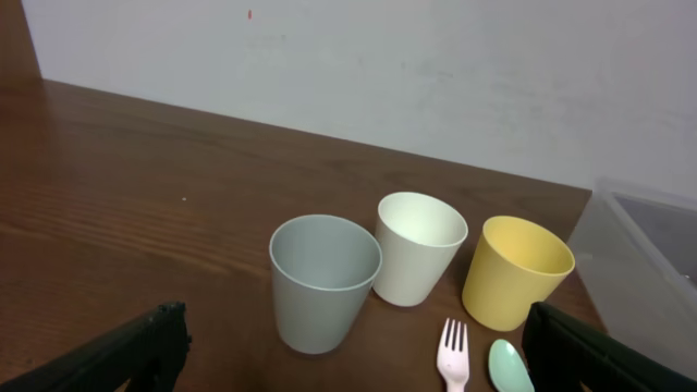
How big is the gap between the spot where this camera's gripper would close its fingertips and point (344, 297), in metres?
0.13

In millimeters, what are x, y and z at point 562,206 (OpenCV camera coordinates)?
(337, 16, 560)

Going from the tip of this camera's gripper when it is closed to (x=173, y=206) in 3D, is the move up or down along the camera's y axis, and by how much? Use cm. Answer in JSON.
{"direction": "up", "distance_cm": 2.3}

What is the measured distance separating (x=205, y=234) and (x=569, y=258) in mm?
333

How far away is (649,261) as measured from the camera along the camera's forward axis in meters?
0.29

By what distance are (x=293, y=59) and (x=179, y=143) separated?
213 millimetres

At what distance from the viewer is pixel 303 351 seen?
0.865ft

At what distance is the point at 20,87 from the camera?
0.55 m

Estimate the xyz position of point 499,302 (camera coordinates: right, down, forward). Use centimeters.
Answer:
(12.5, 8.9, 29.7)

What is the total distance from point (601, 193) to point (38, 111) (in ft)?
2.42

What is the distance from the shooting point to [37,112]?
1.629 ft

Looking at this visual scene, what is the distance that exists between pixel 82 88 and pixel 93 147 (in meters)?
0.23

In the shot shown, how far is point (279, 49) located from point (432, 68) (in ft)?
0.78

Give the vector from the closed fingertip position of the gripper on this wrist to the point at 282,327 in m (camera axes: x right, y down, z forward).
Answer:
(-0.049, 0.062, 0.162)

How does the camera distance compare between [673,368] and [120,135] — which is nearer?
[673,368]

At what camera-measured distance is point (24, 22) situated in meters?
0.55

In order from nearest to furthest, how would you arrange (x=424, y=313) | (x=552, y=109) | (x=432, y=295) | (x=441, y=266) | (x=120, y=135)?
1. (x=441, y=266)
2. (x=424, y=313)
3. (x=432, y=295)
4. (x=120, y=135)
5. (x=552, y=109)

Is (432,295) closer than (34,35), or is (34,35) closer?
(432,295)

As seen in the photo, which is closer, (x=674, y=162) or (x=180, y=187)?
(x=180, y=187)

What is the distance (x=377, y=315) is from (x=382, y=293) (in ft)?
0.07

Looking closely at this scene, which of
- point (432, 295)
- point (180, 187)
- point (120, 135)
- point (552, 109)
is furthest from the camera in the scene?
point (552, 109)

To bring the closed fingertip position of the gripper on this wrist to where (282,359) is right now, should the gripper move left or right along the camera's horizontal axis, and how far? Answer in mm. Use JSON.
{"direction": "left", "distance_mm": 49}

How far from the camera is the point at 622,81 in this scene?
1.716 ft

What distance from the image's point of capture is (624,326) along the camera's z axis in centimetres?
31.6

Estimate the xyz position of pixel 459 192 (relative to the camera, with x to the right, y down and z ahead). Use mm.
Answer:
(162, -7, 532)

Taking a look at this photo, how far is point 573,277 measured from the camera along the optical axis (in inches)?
15.91

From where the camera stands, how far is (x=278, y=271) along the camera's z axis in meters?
0.22
